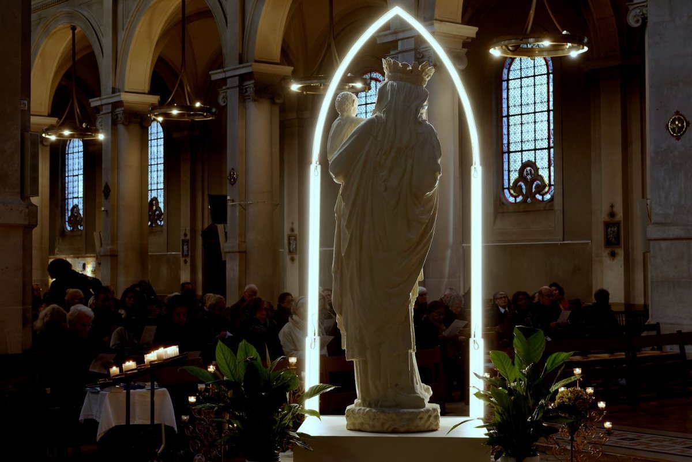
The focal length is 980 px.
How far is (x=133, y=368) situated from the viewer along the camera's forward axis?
600 cm

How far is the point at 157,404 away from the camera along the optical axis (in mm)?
8000

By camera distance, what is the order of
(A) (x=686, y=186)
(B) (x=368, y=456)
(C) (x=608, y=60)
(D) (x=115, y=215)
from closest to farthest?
1. (B) (x=368, y=456)
2. (A) (x=686, y=186)
3. (C) (x=608, y=60)
4. (D) (x=115, y=215)

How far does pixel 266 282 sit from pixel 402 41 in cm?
585

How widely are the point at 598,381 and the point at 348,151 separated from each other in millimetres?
7004

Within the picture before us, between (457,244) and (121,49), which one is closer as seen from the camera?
(457,244)

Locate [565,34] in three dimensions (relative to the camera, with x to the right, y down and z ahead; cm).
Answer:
(252, -225, 1125)

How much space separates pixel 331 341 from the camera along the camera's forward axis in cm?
1038

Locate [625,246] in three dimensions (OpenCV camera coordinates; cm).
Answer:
(522, 29, 1834)

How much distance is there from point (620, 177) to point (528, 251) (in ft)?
8.26

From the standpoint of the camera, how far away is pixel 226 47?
61.6ft

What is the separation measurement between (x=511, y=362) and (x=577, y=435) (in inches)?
30.2

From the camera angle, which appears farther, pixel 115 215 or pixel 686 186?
pixel 115 215

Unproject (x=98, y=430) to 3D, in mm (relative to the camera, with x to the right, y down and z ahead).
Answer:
(-1974, 1590, 7816)

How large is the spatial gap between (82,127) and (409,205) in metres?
15.3

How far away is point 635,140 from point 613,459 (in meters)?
11.9

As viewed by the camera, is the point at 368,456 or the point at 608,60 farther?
the point at 608,60

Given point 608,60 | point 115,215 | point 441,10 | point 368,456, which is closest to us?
point 368,456

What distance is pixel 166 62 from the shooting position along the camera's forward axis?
2725 cm

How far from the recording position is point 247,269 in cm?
1827

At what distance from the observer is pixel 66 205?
32.8m

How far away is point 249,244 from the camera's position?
1817 cm

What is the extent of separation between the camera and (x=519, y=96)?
66.7 ft
